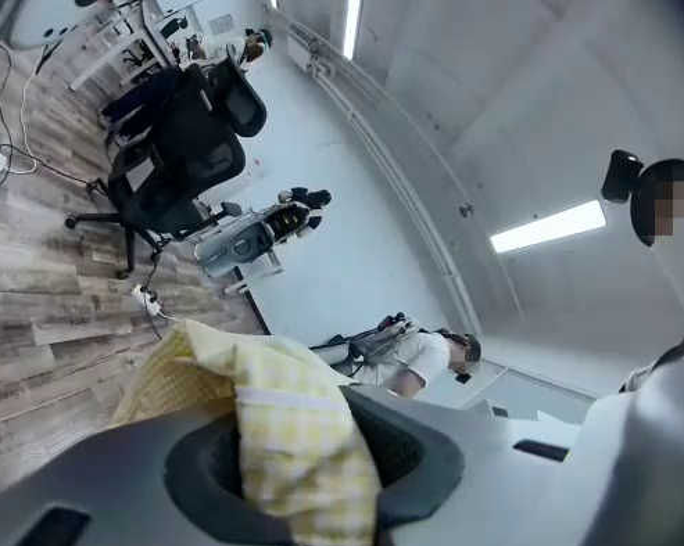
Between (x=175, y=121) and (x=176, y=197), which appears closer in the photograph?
(x=175, y=121)

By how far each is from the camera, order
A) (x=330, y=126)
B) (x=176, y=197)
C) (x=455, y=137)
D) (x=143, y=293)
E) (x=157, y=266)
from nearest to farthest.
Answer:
(x=176, y=197)
(x=143, y=293)
(x=157, y=266)
(x=455, y=137)
(x=330, y=126)

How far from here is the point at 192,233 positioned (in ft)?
3.172

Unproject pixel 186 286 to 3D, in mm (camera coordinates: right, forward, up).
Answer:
(-1217, 1376, -91)

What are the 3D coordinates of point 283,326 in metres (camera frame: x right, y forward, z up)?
(-0.807, 2.792, -0.752)

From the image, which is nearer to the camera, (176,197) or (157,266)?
(176,197)

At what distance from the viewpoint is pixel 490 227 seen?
2903mm

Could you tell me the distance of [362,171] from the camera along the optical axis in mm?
3294

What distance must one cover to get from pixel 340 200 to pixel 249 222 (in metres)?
1.715

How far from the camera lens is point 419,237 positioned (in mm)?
3294

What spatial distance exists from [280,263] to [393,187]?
6.523ft

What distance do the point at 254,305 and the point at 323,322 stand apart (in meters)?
1.021

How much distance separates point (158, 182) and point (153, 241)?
0.585 meters

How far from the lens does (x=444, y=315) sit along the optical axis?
3.219 metres

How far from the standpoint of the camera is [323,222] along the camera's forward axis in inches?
121.06

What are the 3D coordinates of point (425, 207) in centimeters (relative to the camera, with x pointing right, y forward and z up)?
(112.9, 275.6, 88.6)

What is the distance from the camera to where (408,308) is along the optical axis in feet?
10.283

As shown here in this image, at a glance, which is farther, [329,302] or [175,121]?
[329,302]

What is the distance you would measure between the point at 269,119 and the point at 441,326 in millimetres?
4544

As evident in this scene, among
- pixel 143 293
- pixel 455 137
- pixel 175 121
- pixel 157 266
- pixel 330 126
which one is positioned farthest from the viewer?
pixel 330 126

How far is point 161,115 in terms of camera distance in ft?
1.768

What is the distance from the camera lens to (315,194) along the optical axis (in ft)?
6.847

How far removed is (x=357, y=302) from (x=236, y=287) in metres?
1.664
